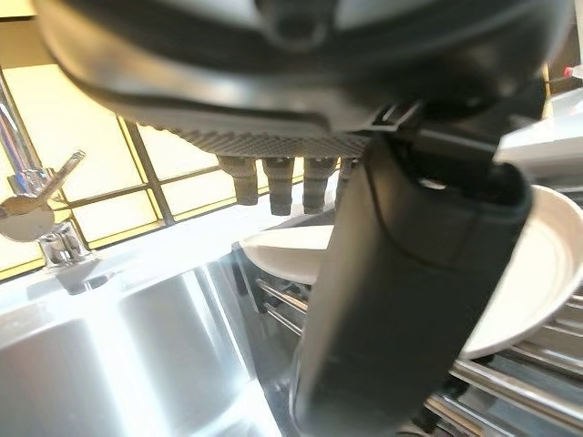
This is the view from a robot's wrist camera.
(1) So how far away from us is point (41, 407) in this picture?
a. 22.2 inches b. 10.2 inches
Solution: b
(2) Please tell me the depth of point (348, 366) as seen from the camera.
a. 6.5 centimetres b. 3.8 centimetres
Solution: a
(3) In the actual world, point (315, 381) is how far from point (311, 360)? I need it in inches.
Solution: 0.2 inches.
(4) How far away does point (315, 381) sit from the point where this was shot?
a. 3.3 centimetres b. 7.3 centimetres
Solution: b
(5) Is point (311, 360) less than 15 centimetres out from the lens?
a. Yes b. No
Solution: a
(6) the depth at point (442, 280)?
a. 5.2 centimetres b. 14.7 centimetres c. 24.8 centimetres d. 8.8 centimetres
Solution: a
